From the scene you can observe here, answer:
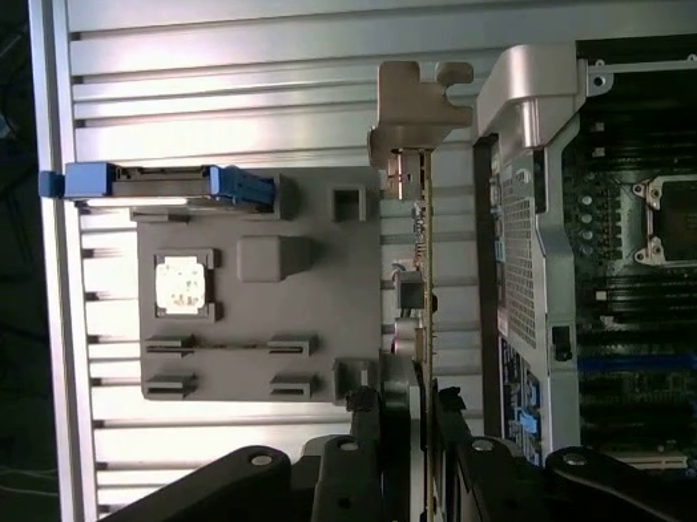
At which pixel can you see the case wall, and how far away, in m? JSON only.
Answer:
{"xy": [524, 230], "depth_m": 0.326}

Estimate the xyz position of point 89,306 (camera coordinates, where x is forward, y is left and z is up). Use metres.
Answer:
(0.501, 0.241, -0.042)

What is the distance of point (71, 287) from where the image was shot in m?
0.500

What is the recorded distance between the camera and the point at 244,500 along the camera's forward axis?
0.305 feet

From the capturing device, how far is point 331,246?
46.5 cm

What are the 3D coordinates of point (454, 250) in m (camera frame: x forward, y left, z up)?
(0.458, -0.094, 0.010)

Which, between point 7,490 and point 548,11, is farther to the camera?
point 7,490

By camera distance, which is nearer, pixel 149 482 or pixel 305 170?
pixel 305 170

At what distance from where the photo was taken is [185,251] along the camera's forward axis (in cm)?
46.6

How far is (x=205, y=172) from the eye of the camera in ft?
1.047

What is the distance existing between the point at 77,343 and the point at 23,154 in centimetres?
112.9

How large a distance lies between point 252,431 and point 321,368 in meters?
0.091

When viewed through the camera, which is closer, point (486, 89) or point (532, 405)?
point (532, 405)

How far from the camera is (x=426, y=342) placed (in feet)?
0.493

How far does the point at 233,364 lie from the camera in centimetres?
47.7

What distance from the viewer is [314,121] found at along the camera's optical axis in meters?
0.468

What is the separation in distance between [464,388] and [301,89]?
30.4cm

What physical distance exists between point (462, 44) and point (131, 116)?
1.009 ft

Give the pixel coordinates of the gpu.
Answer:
[420, 270]
